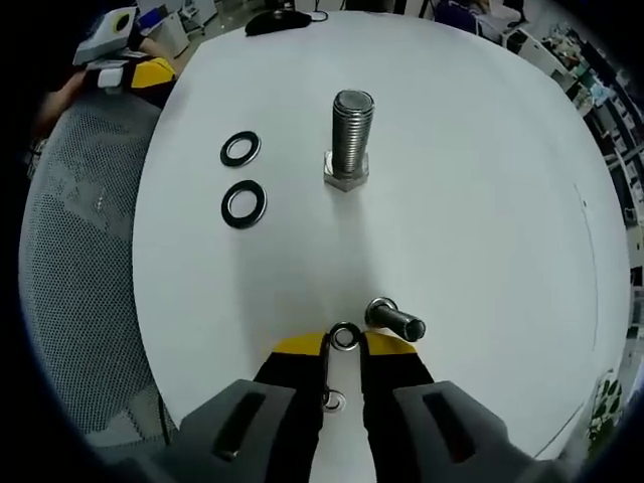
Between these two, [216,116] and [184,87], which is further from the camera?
[184,87]

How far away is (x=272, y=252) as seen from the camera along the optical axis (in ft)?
0.439

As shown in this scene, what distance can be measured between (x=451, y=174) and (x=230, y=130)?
0.193m

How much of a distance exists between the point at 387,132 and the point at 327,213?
0.287 feet

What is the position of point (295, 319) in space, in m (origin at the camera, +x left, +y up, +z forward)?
(0.025, -0.049, 0.125)

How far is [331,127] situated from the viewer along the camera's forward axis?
0.155 meters

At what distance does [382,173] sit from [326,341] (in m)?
0.117

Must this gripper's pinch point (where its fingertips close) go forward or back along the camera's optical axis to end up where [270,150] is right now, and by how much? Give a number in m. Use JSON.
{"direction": "forward", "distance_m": 0.023}

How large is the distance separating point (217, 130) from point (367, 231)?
0.539ft

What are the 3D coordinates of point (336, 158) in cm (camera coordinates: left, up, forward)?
(-0.1, 4.9, 12.1)

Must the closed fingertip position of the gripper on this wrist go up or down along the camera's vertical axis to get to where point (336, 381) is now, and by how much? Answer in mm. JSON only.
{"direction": "down", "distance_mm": 36}

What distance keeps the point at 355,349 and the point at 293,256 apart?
72mm

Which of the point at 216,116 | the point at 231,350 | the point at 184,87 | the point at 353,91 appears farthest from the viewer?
the point at 184,87

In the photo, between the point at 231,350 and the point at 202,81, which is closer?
the point at 231,350

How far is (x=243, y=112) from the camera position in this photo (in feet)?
0.531

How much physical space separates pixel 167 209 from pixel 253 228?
9.2 cm

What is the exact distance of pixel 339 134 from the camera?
0.098 m

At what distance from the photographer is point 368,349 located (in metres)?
0.091

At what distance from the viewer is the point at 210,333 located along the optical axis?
12.1 cm

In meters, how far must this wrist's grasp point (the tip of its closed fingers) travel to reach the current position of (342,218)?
0.071

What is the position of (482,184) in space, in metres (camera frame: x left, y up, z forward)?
(-0.127, 0.048, 0.147)

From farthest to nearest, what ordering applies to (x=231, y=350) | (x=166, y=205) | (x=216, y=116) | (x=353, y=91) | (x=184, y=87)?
1. (x=184, y=87)
2. (x=216, y=116)
3. (x=166, y=205)
4. (x=231, y=350)
5. (x=353, y=91)

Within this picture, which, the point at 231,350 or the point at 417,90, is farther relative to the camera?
the point at 417,90

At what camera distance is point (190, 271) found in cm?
13.0

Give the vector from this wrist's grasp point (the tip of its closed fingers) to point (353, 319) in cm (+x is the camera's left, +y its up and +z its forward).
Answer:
(0.0, 0.7, -0.2)

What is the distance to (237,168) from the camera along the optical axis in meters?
0.147

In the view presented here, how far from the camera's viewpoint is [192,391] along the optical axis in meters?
0.109
